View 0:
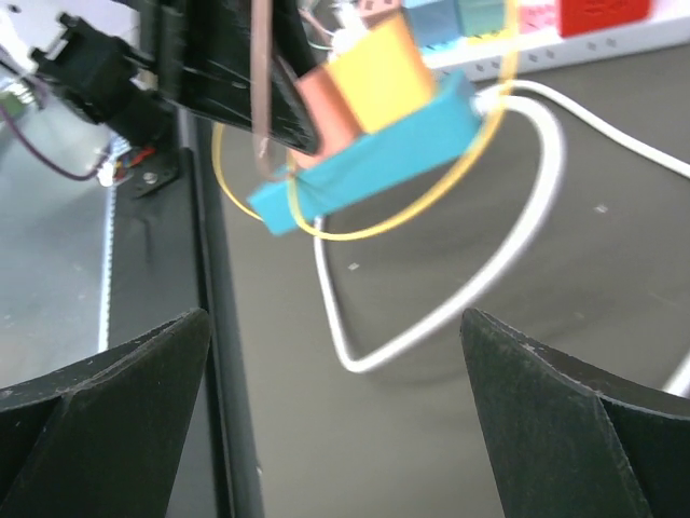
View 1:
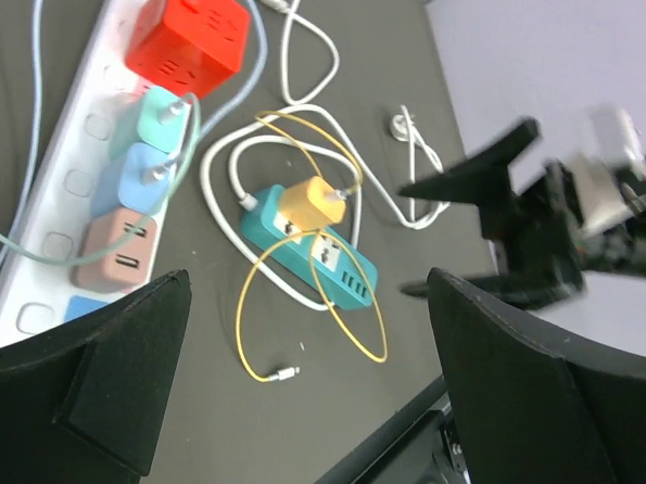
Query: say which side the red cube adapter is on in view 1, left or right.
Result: left
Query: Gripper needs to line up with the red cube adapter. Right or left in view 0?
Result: right
